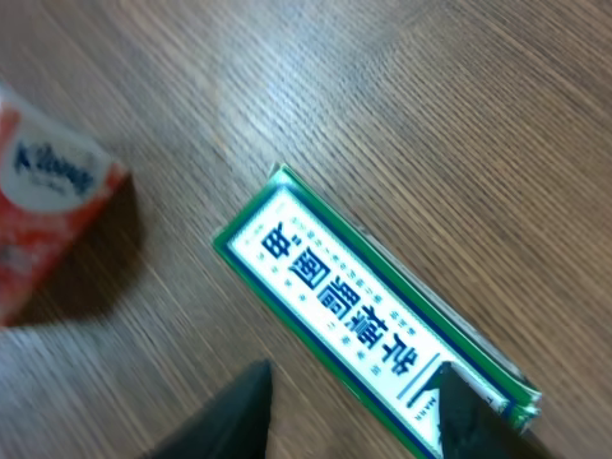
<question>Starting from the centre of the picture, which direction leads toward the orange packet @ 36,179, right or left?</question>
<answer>left</answer>
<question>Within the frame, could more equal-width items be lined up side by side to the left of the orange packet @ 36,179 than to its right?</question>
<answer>no</answer>
